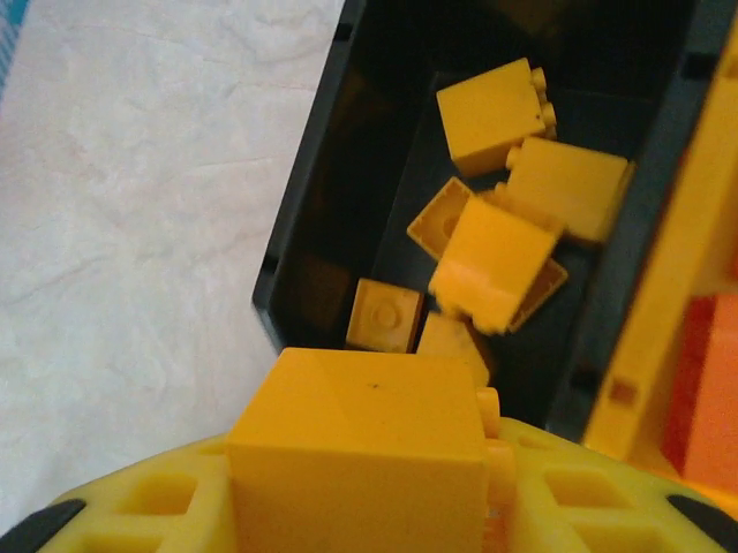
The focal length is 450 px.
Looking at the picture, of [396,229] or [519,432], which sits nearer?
[519,432]

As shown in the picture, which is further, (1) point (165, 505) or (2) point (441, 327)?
(2) point (441, 327)

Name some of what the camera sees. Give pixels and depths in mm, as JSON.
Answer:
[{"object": "yellow brick", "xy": [363, 449], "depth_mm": 63}, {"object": "black bin", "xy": [302, 197], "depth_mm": 169}]

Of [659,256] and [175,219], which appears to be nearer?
[659,256]

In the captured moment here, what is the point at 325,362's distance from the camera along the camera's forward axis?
0.087 metres

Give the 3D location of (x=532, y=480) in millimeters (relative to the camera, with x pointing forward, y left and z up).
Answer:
(67, -25, -30)

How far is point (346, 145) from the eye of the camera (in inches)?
7.15

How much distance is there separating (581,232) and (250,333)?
186 millimetres

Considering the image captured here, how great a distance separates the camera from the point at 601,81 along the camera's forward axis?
0.187 meters

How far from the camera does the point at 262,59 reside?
28.0cm

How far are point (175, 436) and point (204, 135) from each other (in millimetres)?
195

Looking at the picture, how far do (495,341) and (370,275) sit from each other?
0.070m

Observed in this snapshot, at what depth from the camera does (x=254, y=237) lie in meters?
0.273

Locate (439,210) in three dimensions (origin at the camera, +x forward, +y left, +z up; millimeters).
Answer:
(201, -34, 30)

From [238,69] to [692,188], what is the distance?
0.262 meters

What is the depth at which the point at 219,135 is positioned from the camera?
0.290 m

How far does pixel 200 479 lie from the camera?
0.224 ft

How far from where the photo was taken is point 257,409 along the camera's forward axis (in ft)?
0.239
